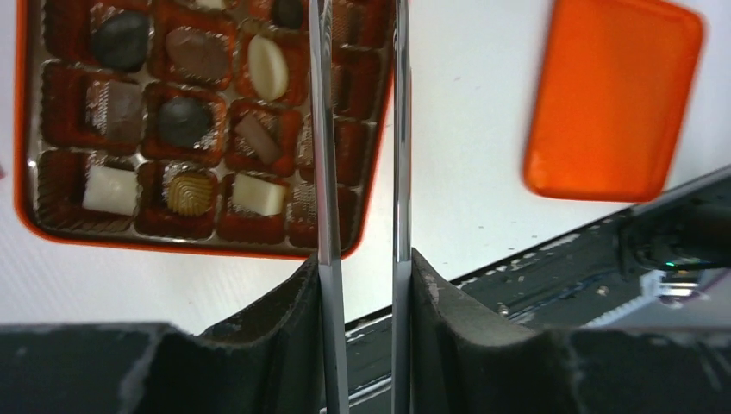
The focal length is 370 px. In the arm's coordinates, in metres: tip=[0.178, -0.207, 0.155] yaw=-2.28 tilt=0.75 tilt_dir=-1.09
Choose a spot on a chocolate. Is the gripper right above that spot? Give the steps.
Chocolate: at (120, 34)
Going straight down, the gripper lands at: (314, 208)
Offset right in the picture ≈ -0.100 m
Offset up in the picture ≈ 0.101 m
Picture right, in the arm's axes = (cos(yaw), sin(yaw)) = (cos(-2.28), sin(-2.28)) = (-0.651, -0.759)
Picture up, in the arm's axes = (-sin(yaw), cos(yaw)) = (0.759, -0.651)
Move = offset right * picture right + offset up * picture up = -0.100 * (-0.651, -0.759) + 0.101 * (0.759, -0.651) = (0.142, 0.010) m
New position = tip + move = (0.178, -0.207) + (0.142, 0.010) = (0.320, -0.197) m
Length of the move = sqrt(0.142^2 + 0.010^2) = 0.142 m
Lined up (within 0.02 m)? 0.142 >= 0.02, so no
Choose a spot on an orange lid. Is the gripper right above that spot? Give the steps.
Orange lid: at (622, 47)
Going straight down, the gripper lands at: (314, 208)
Offset right in the picture ≈ 0.300 m
Offset up in the picture ≈ 0.125 m
Picture right, in the arm's axes = (cos(yaw), sin(yaw)) = (cos(-2.28), sin(-2.28)) = (-0.651, -0.759)
Picture up, in the arm's axes = (-sin(yaw), cos(yaw)) = (0.759, -0.651)
Move = offset right * picture right + offset up * picture up = 0.300 * (-0.651, -0.759) + 0.125 * (0.759, -0.651) = (-0.100, -0.309) m
New position = tip + move = (0.178, -0.207) + (-0.100, -0.309) = (0.078, -0.516) m
Length of the move = sqrt((-0.100)^2 + (-0.309)^2) = 0.325 m
Lined up (within 0.02 m)? 0.325 >= 0.02, so no
